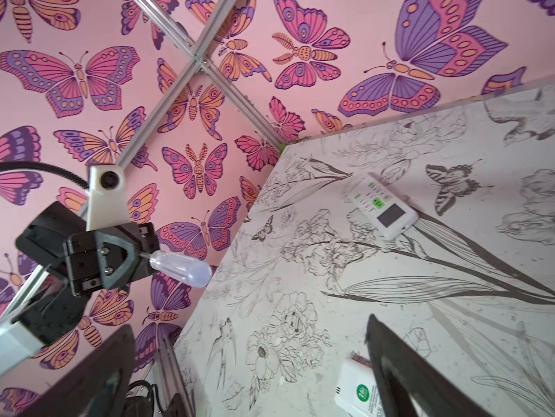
Q1. What distance separates the remote located at (355, 393) from the camera?
[A] 532 millimetres [B] 303 millimetres
A1. [B]

Q2. What's the as-the-crow-flies distance from the spot at pixel (104, 223) to the remote located at (355, 393)?
[A] 177 millimetres [B] 362 millimetres [C] 742 millimetres
A2. [B]

Q3. Is the spot at pixel (368, 18) nearer to the camera than the spot at pixel (39, 59), or the other way round?
[A] the spot at pixel (368, 18) [B] the spot at pixel (39, 59)
A3. [A]

Q4. hey which is further back, the spot at pixel (226, 33) or the spot at pixel (464, 273)
[A] the spot at pixel (464, 273) [B] the spot at pixel (226, 33)
A4. [B]

Q5. I want to know how far the spot at pixel (65, 304) is from the camera.
[A] 52 millimetres [B] 92 millimetres [C] 286 millimetres [D] 162 millimetres
A5. [C]

